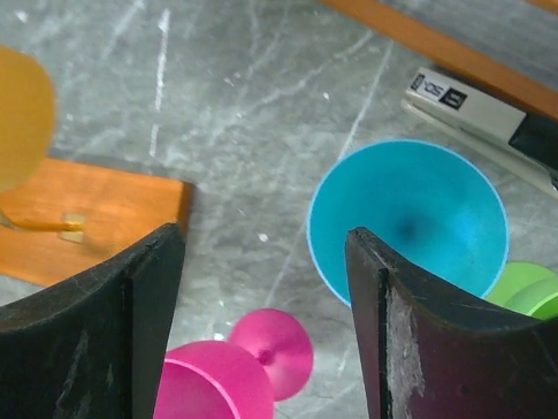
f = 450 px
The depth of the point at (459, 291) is 9.0cm.
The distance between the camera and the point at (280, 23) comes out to 39.0cm.
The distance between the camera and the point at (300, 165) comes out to 38.1cm.
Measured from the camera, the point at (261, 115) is 39.2cm away.
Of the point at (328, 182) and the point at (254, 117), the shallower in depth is the point at (328, 182).
